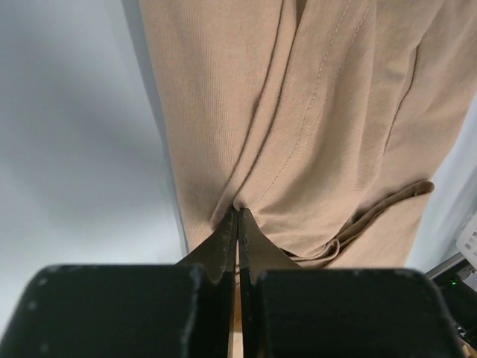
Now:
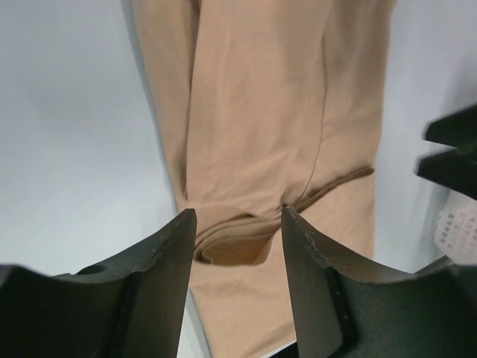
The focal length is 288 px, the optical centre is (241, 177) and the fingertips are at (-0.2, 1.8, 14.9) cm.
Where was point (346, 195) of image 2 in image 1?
[395, 216]
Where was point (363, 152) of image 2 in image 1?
[426, 164]
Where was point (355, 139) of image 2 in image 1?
[423, 149]
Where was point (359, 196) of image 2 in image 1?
[408, 216]
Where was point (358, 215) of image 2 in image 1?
[398, 235]
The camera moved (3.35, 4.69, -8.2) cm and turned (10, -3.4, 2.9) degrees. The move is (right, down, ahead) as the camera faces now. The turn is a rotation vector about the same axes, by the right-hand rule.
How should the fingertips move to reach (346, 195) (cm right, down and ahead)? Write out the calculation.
In image 1: (395, 216)
Lens distortion: small
Without the rotation = (395, 216) rotated by (-10, 3.4, -2.9) degrees = (428, 262)
Disparity in x = 428 - 346 = 82 px
Pixels from centre = 428 - 241 = 187 px
Depth = (focal length × move right - pixels from centre × move ahead) / disparity = (288 × 3.35 - 187 × (-8.2)) / 82 = (964.8 - (-1533.4)) / 82 = 2498.2 / 82 = 30.5 cm
Right of the camera ≈ 11.3 cm
Down from the camera ≈ 2.0 cm
Offset = (right, down, depth) - fingertips = (11.3, 2.0, 30.5) - (-0.2, 1.8, 14.9) = (11.5, 0.2, 15.6) cm
Is that point where the fingertips would close? no
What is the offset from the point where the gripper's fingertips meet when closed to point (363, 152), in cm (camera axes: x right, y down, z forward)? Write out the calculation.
In image 1: (426, 164)
Lens distortion: small
Without the rotation = (426, 164) rotated by (-10, 3.4, -2.9) degrees = (452, 205)
Disparity in x = 452 - 363 = 89 px
Pixels from centre = 452 - 241 = 211 px
Depth = (focal length × move right - pixels from centre × move ahead) / disparity = (288 × 3.35 - 211 × (-8.2)) / 89 = (964.8 - (-1730.2)) / 89 = 2695 / 89 = 30.3 cm
Right of the camera ≈ 13.0 cm
Down from the camera ≈ -2.6 cm
Offset = (right, down, depth) - fingertips = (13.0, -2.6, 30.3) - (-0.2, 1.8, 14.9) = (13.2, -4.4, 15.4) cm
Is that point where the fingertips would close? no
